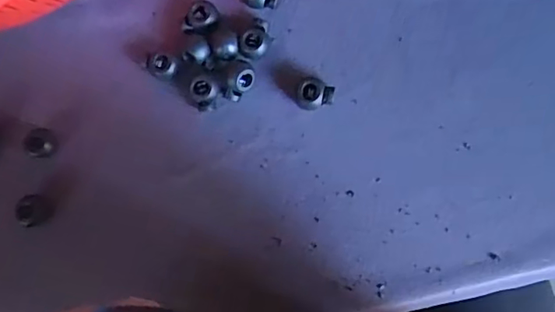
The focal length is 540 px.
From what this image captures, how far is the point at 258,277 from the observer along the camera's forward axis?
260mm

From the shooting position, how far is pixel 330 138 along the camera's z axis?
0.858ft

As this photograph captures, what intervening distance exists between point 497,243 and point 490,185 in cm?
2.6

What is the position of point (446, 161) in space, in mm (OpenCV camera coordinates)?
(79, 3, 253)

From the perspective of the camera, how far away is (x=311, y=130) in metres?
0.263

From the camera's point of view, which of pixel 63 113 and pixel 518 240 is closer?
pixel 518 240

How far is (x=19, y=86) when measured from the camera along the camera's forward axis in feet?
0.948

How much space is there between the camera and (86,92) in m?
0.279

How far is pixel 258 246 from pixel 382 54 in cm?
11.0

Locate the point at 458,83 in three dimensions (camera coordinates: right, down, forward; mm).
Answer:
(85, -34, 255)

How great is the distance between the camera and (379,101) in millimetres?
260

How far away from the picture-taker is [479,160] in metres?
0.251

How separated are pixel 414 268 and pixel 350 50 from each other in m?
0.107

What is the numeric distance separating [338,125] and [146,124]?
0.096 meters

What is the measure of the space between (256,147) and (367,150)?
0.054 meters

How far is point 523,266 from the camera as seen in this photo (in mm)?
243

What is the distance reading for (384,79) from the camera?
0.855ft

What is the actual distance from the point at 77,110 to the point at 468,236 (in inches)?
7.95

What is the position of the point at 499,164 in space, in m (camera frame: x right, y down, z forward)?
(0.102, 0.004, 0.250)
